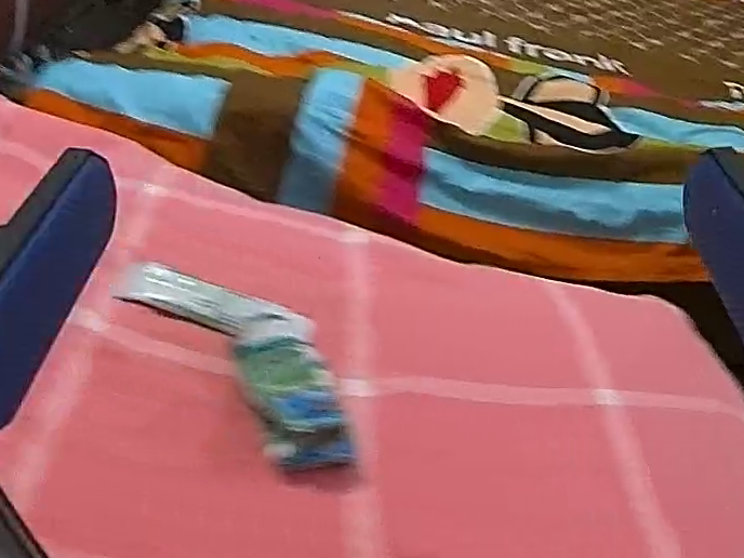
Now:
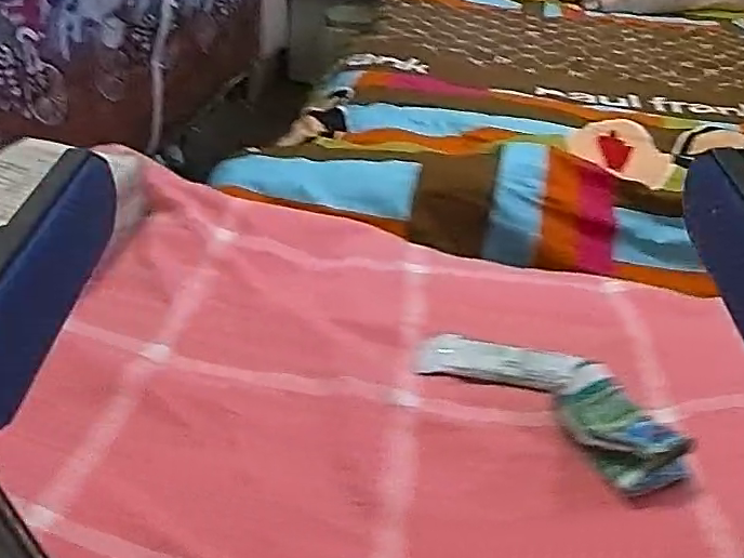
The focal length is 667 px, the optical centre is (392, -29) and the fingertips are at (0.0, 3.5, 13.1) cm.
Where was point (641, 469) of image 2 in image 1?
[295, 443]
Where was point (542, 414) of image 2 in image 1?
[222, 362]
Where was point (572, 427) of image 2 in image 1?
[241, 382]
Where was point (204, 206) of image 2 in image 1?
out of view
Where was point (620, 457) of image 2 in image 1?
[272, 425]
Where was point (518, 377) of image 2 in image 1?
[213, 320]
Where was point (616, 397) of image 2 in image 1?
[299, 359]
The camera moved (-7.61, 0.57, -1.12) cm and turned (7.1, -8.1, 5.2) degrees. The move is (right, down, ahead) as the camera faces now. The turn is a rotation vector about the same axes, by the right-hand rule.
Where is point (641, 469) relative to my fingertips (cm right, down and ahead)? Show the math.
Same point in image 1: (295, 443)
Lens distortion: too large to triangulate
Depth by eye ≈ 16.3 cm
Right of the camera ≈ 8.3 cm
Down from the camera ≈ 16.6 cm
From the fingertips = (right, down, depth) − fingertips = (8.3, 16.6, 16.3) − (0.0, 3.5, 13.1) = (8.3, 13.1, 3.2) cm
Would closing now pinch that exact spot? no
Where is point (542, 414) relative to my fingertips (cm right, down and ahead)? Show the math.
Same point in image 1: (222, 362)
Lens distortion: too large to triangulate
Depth by eye ≈ 20.9 cm
Right of the camera ≈ 5.7 cm
Down from the camera ≈ 17.0 cm
From the fingertips = (right, down, depth) − fingertips = (5.7, 17.0, 20.9) − (0.0, 3.5, 13.1) = (5.7, 13.5, 7.8) cm
Would closing now pinch that exact spot? no
